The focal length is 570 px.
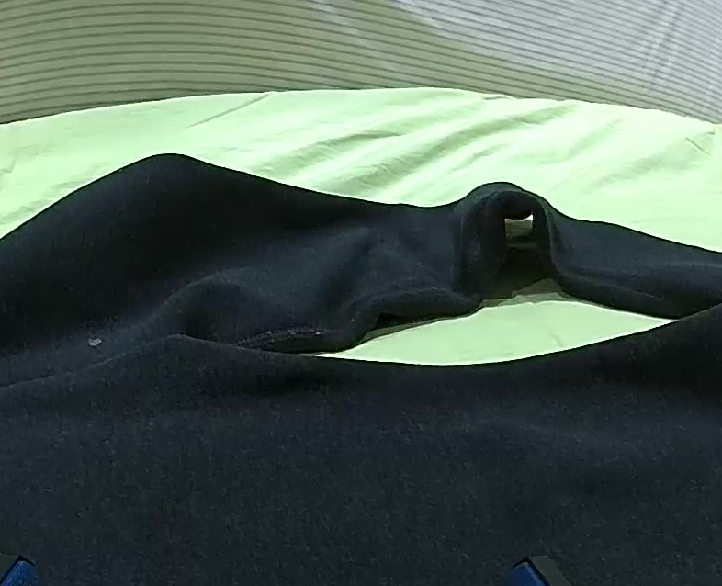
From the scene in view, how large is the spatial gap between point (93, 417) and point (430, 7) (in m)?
0.558

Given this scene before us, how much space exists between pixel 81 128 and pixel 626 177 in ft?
1.697

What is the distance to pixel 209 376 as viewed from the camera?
0.747ft

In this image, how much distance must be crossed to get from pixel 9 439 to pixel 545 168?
45.3cm

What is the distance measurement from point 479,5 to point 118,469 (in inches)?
24.11

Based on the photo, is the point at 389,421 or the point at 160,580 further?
the point at 389,421

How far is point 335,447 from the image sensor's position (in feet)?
0.684

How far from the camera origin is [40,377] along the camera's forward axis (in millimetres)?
221

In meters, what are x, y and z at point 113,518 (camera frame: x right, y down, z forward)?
(-0.085, 0.077, 0.171)

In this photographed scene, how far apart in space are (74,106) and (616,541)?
0.602 metres

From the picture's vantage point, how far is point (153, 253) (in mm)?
290

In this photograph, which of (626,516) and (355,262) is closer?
(626,516)

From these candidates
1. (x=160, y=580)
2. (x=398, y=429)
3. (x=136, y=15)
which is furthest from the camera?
(x=136, y=15)

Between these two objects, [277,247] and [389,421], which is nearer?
[389,421]

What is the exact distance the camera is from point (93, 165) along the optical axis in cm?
44.2

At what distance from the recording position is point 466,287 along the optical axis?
326 mm

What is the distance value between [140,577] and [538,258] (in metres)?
0.283

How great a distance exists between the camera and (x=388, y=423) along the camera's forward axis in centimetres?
22.1

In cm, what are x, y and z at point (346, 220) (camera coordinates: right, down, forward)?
(-0.9, -5.0, 38.6)

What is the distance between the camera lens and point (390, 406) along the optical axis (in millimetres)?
229

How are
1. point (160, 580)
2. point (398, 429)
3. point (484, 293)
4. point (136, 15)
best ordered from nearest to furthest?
point (160, 580) → point (398, 429) → point (484, 293) → point (136, 15)

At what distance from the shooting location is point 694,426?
0.749 ft

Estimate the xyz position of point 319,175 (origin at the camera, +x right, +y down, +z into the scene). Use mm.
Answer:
(-31, -92, 438)
